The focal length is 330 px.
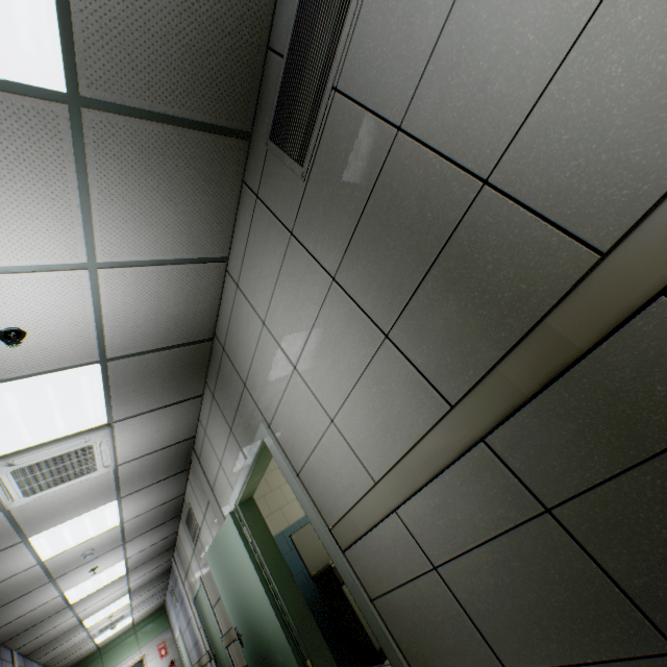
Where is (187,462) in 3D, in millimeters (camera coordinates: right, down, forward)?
(-2276, 2001, 5184)

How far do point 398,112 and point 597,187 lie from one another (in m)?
0.85

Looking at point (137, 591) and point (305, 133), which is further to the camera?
point (137, 591)

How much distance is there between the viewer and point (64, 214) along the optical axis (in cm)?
198

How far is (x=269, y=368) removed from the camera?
109 inches

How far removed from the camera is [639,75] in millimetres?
895

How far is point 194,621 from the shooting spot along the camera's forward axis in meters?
7.81

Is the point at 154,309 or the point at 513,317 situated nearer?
the point at 513,317

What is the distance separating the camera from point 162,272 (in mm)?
2629

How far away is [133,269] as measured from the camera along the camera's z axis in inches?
97.5

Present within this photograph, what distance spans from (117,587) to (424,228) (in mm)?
10148

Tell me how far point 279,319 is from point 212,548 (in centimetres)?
384

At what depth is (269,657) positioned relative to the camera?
367 centimetres

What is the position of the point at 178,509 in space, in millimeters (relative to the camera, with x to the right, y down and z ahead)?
(-2953, 3351, 6363)

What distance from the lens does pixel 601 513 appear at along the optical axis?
116 cm

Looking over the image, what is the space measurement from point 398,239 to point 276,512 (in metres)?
4.15

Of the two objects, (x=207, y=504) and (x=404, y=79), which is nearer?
(x=404, y=79)

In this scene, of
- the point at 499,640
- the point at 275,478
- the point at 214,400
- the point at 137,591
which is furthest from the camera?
the point at 137,591

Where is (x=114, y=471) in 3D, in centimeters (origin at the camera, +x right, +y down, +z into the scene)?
(-278, 175, 422)

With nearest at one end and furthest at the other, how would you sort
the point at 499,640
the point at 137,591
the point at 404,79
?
the point at 404,79, the point at 499,640, the point at 137,591

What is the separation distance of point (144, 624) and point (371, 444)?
1518 centimetres

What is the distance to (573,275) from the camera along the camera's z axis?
1.09 meters

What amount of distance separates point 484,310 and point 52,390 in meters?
3.36
